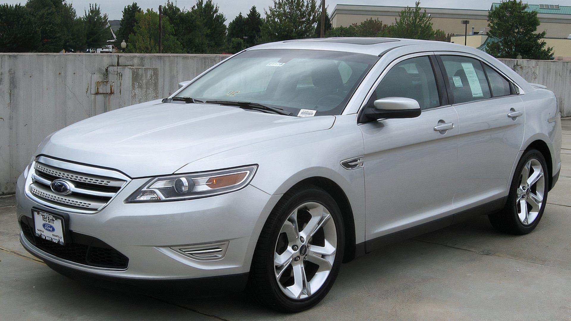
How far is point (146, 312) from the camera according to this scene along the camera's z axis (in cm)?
345

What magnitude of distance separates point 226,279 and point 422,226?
1.68 m

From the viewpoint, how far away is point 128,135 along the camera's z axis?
3.35m

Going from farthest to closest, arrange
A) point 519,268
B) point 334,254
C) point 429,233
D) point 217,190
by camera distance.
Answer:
point 429,233
point 519,268
point 334,254
point 217,190

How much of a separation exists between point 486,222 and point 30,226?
4.11m

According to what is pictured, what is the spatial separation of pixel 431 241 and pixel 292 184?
7.48 ft

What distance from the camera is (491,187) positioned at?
15.7 feet

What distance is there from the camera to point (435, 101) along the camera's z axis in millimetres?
4352

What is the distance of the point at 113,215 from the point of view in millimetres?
2939

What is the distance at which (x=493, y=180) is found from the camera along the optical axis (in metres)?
4.77

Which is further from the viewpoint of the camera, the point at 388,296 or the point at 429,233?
the point at 429,233

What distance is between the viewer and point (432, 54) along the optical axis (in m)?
4.53

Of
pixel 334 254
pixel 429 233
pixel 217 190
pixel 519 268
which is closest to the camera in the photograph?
pixel 217 190

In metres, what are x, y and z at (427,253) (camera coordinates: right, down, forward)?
(1.11, 0.73, 4.75)

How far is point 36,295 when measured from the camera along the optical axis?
12.0ft

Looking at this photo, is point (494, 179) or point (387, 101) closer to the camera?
point (387, 101)

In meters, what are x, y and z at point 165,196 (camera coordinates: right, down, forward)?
(-0.58, 0.17, 2.96)

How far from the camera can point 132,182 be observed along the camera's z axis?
2975 mm

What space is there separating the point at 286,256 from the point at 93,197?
1081 millimetres

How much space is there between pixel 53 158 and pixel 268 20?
60.0 m

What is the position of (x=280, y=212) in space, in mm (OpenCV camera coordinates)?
(-26, 275, 3186)

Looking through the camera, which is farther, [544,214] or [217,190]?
[544,214]

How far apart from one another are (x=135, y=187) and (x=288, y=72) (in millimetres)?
1671
